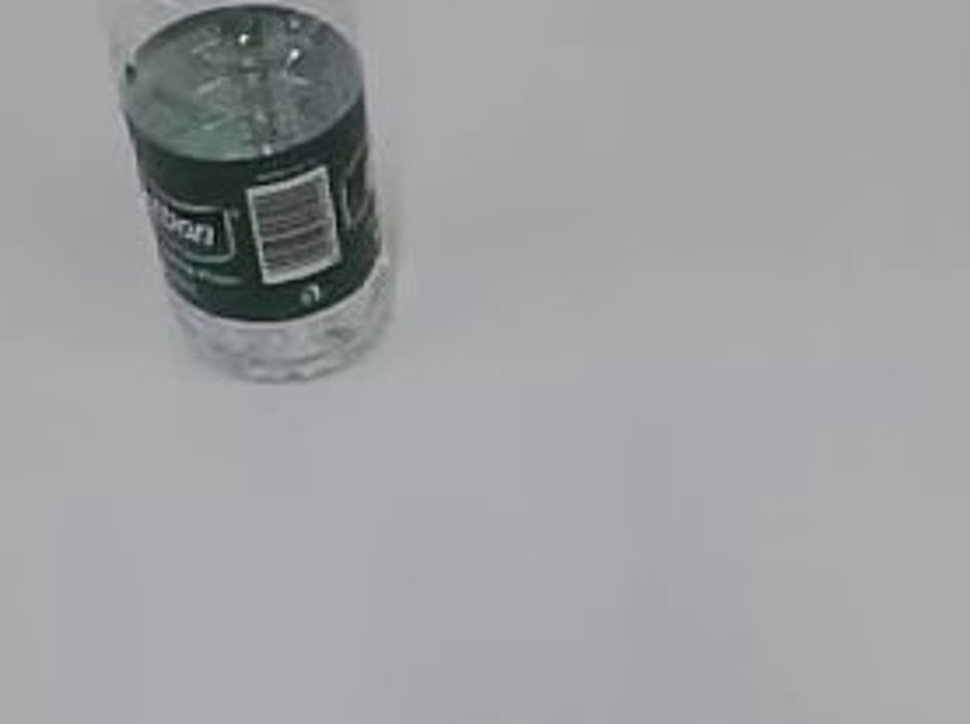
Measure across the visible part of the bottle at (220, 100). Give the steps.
Physical span ≈ 5.7 cm
Edges: (126, 118), (363, 74)
Span in the image = √((363 − 126)² + (118 − 74)²) = 241 px
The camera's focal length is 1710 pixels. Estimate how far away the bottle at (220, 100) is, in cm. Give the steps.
Depth = focal length × physical span ÷ span in the image = 1710 × 5.7 ÷ 241 = 40.4 cm
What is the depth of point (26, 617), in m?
0.42
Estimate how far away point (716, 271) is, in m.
0.50
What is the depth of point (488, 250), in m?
0.51
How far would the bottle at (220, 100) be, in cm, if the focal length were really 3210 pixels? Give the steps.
Depth = focal length × physical span ÷ span in the image = 3210 × 5.7 ÷ 241 = 75.9 cm
